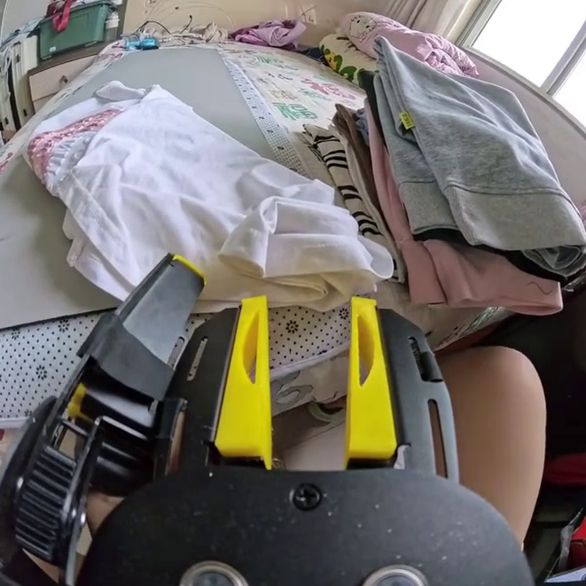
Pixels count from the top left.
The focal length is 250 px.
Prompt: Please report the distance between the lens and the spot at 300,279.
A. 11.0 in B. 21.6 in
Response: A.

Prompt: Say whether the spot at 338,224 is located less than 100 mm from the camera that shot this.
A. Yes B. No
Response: B.

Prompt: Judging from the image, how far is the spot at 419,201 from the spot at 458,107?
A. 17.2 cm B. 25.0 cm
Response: B.

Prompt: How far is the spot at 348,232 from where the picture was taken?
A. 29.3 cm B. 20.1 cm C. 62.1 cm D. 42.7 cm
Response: A.

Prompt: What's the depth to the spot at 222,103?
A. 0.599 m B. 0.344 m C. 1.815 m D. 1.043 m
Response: A.

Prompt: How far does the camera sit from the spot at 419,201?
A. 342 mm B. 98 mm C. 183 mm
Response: A.

